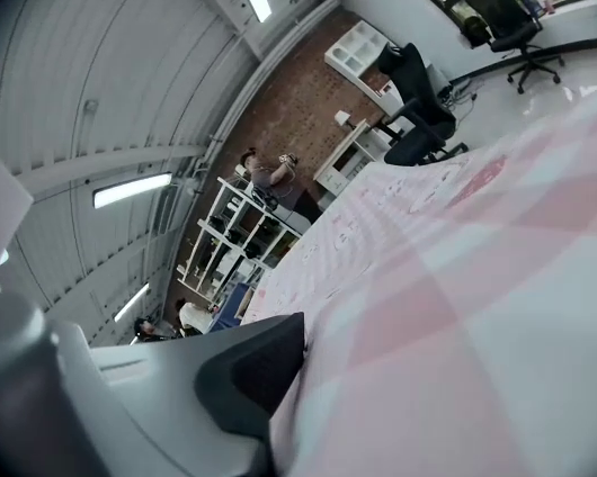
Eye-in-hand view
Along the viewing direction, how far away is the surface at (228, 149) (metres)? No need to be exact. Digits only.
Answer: 2.98
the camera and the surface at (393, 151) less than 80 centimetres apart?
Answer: No.
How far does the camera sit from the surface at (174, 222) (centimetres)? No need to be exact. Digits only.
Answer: 326
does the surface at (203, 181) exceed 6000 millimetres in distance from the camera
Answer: No.
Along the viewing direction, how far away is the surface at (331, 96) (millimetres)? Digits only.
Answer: 2380
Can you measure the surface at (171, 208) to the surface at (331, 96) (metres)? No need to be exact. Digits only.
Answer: 3.62
